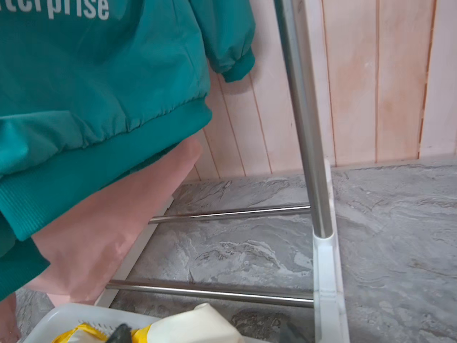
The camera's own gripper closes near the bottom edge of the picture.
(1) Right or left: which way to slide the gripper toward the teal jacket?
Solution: Left.
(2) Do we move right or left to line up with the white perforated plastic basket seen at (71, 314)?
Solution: Left.
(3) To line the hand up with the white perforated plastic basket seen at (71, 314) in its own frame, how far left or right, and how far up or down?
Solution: Left by 17.0 cm, down by 16.4 cm.
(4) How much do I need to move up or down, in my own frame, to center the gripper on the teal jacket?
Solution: Up by 7.5 cm.
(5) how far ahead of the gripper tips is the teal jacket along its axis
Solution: 17.5 cm.
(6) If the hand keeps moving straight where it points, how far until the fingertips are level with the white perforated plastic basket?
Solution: 14.4 cm.
